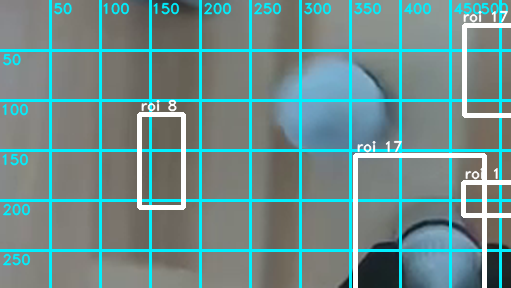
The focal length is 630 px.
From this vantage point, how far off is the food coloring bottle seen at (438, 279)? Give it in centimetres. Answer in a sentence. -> It's 10.0 cm away.
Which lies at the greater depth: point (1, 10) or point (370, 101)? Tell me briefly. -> Point (1, 10), by depth.
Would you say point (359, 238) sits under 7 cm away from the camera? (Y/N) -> N.
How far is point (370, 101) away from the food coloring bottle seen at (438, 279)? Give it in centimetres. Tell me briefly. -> About 3.2 cm apart.
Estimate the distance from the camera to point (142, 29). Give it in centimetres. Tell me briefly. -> Close to 15.7 cm.
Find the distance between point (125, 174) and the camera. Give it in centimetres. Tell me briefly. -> Depth: 16.1 cm.
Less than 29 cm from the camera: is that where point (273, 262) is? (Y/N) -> Y.
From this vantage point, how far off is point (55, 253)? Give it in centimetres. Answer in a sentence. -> Point (55, 253) sits about 16.8 cm away.
